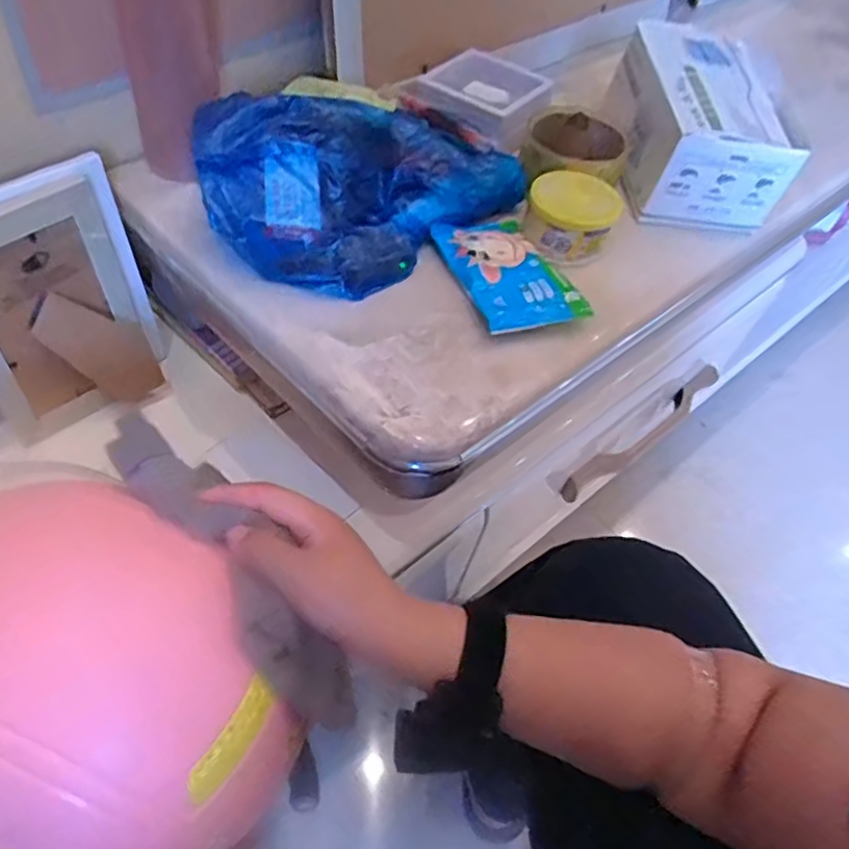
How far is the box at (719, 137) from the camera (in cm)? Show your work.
Edge pixels: (693, 26), (693, 227)
True span ~ 16.4 cm
Span in the image = 227 - 26 = 201 px
Focal length ~ 630 px
Depth = focal length * true span / span in the image = 630 * 16.4 / 201 = 51.4 cm
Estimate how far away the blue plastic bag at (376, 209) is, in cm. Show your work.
Edge pixels: (190, 140), (523, 199)
True span ~ 23.1 cm
Span in the image = sqrt((523 - 190)**2 + (199 - 140)**2) = 338 px
Depth = focal length * true span / span in the image = 630 * 23.1 / 338 = 43.1 cm
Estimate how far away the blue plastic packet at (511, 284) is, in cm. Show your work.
Edge pixels: (432, 230), (590, 315)
True span ~ 12.8 cm
Span in the image = sqrt((590 - 432)**2 + (315 - 230)**2) = 179 px
Depth = focal length * true span / span in the image = 630 * 12.8 / 179 = 45.1 cm
